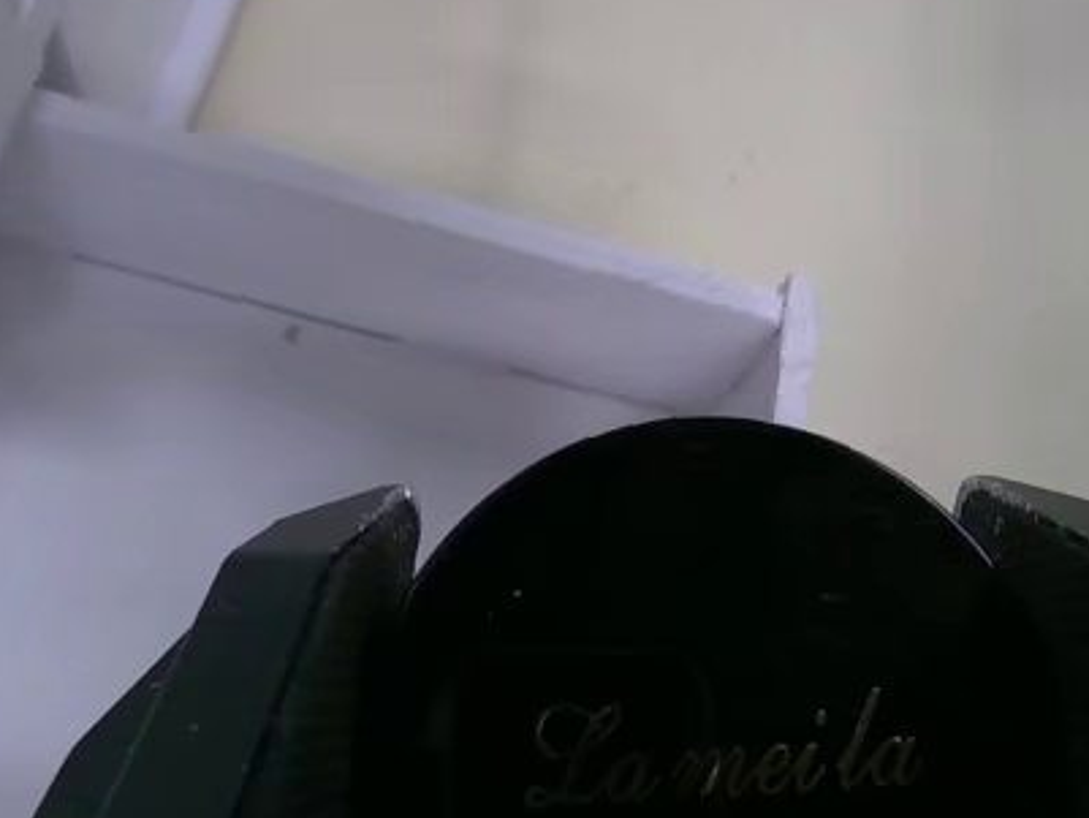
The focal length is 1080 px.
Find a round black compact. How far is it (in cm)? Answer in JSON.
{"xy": [712, 811], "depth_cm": 7.2}
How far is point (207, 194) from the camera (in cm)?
15.3
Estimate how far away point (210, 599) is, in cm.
7.0
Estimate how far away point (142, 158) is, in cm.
14.8
